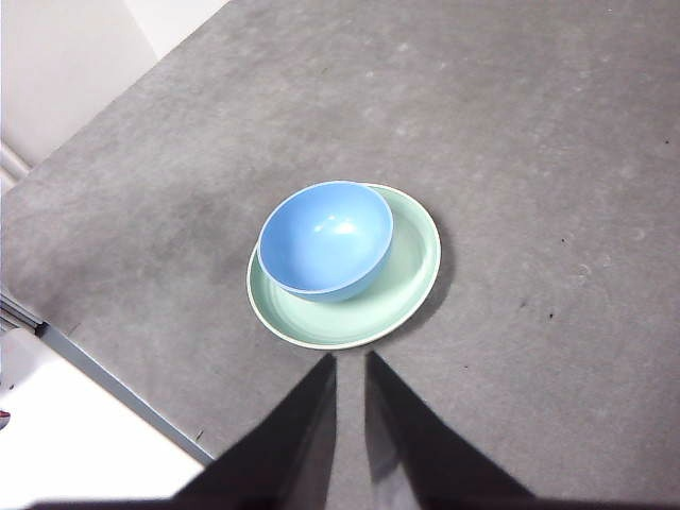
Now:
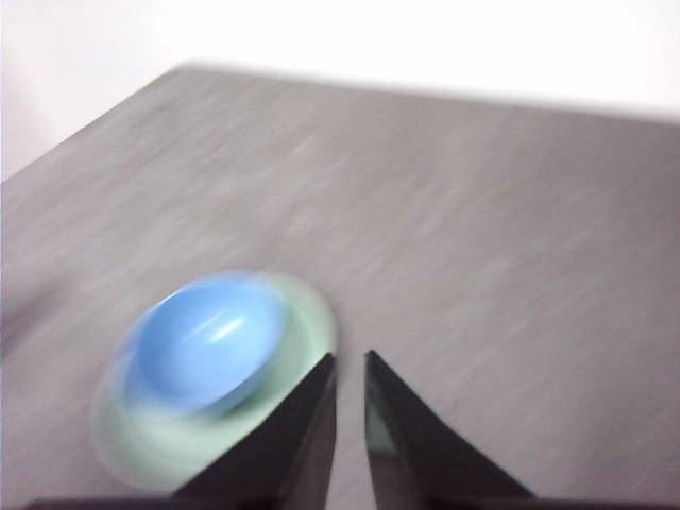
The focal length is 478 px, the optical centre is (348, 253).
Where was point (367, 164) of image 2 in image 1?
[476, 63]
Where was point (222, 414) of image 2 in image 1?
[341, 305]
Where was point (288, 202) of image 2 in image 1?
[393, 107]
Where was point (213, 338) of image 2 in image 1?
[332, 235]
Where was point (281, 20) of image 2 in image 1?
out of view
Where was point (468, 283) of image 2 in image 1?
[585, 189]
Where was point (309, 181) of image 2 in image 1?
[414, 83]
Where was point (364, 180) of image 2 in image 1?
[474, 81]
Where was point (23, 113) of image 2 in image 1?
[125, 22]
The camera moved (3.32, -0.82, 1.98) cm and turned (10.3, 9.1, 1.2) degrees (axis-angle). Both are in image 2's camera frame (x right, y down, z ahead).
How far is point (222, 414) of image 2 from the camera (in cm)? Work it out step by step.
In image 1: (341, 305)
Lens distortion: small
Corrected for the turn = (341, 305) rotated by (-10.3, -9.1, -1.2) degrees = (264, 397)
Disparity in x = 264 - 222 = 42 px
Pixels from centre = 264 - 348 = -84 px
Depth = (focal length · move right - pixels from centre · move ahead) / disparity = (478 · 3.32 - (-84) · 1.98) / 42 = (1586.96 - (-166.32)) / 42 = 1753.28 / 42 = 41.7 cm
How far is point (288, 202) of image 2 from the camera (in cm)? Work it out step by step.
In image 1: (393, 107)
Lens distortion: small
Corrected for the turn = (393, 107) rotated by (-10.3, -9.1, -1.2) degrees = (314, 197)
Disparity in x = 314 - 288 = 26 px
Pixels from centre = 314 - 348 = -34 px
Depth = (focal length · move right - pixels from centre · move ahead) / disparity = (478 · 3.32 - (-34) · 1.98) / 26 = (1586.96 - (-67.32)) / 26 = 1654.28 / 26 = 63.6 cm
